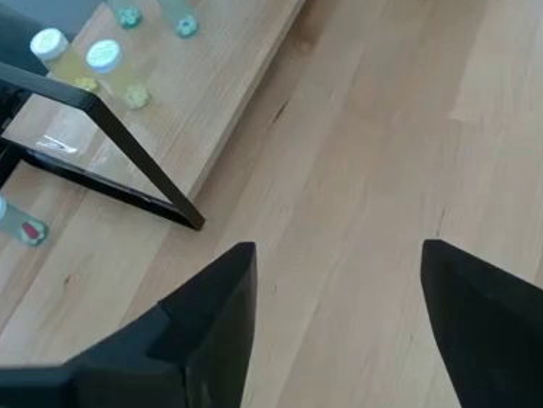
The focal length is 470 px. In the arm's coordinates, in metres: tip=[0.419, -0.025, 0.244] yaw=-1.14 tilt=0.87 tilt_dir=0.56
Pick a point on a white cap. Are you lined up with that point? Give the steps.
White cap: pixel (105, 56)
Going straight down, the gripper lands at: (370, 385)
Gap right in the picture ≈ -0.180 m
Gap up in the picture ≈ 0.219 m
Picture right, in the arm's axes = (cos(yaw), sin(yaw)) = (cos(-1.14), sin(-1.14)) = (0.418, -0.909)
Picture up, in the arm's axes = (-sin(yaw), cos(yaw)) = (0.909, 0.418)
Move = gap right × picture right + gap up × picture up = -0.180 × (0.418, -0.909) + 0.219 × (0.909, 0.418) = (0.124, 0.255) m
Goal = tip + move = (0.419, -0.025) + (0.124, 0.255) = (0.543, 0.230) m
Distance to move = √(0.124² + 0.255²) = 0.284 m
Lined up (within 0.02 m)? 0.284 ≥ 0.02, so no
